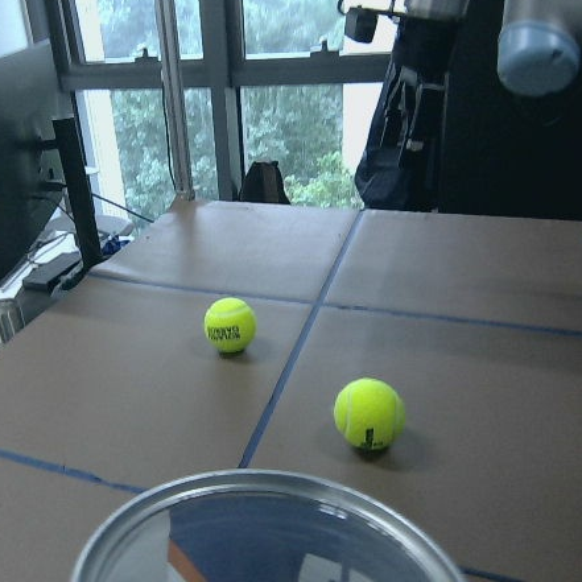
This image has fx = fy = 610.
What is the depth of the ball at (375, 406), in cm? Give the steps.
Physical span: about 6.6 cm
Edge pixels: (345, 437), (393, 389)
Span in pixels = sqrt((393 - 345)^2 + (437 - 389)^2) = 68 px
Depth = focal length * physical span / span in pixels = 610 * 6.6 / 68 = 59.2 cm
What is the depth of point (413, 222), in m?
1.143
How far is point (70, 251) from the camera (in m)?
1.358
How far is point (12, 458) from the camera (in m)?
0.644
